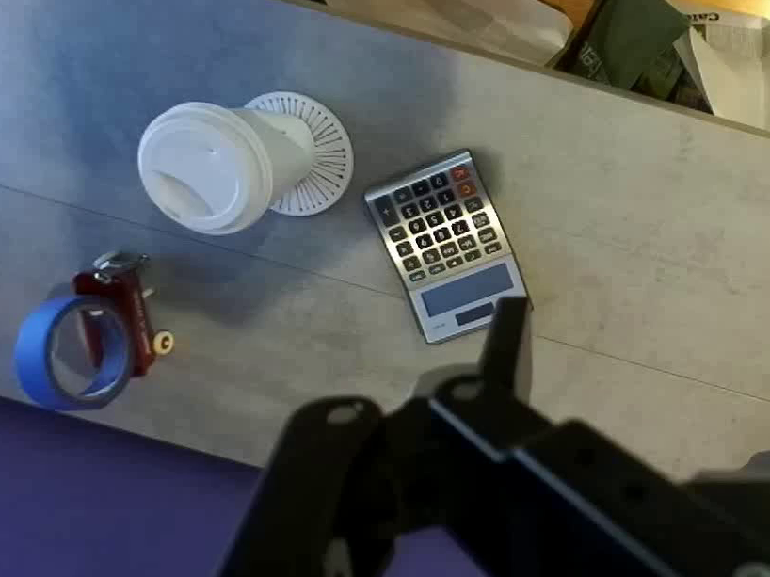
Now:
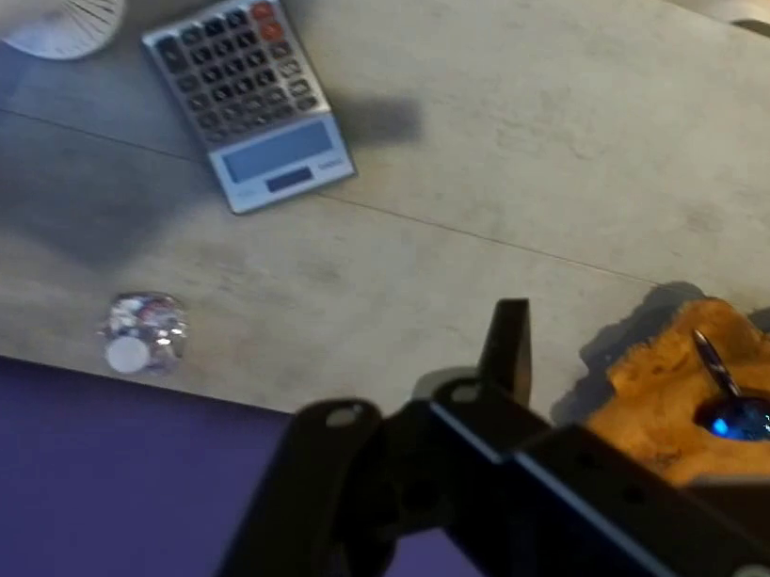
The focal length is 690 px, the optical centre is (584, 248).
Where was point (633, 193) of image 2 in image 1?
out of view
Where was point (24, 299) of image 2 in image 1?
[248, 412]
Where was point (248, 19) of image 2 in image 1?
[448, 180]
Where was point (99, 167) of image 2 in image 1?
[319, 301]
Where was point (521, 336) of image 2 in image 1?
on the gripper
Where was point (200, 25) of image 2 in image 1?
[410, 186]
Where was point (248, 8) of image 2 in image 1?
[449, 171]
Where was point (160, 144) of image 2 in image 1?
[369, 283]
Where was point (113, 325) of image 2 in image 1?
hidden
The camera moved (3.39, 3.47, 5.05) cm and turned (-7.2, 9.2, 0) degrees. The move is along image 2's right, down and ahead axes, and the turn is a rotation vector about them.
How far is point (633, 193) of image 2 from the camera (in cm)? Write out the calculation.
Same point in image 1: out of view, so can't triangulate
Depth by eye ≈ 56.7 cm
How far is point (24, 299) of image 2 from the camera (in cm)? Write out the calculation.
Same point in image 1: (248, 412)
Lens distortion: small
With the camera's turn undone = (248, 412) rotated by (7.2, -9.2, 0) degrees = (108, 334)
Disparity in x = 108 - 24 = 84 px
Pixels from centre = 108 - 584 = -476 px
Depth = (focal length · move right - pixels from centre · move ahead) / disparity = (690 · 3.39 - (-476) · 5.05) / 84 = (2339.1 - (-2403.8)) / 84 = 4742.9 / 84 = 56.5 cm
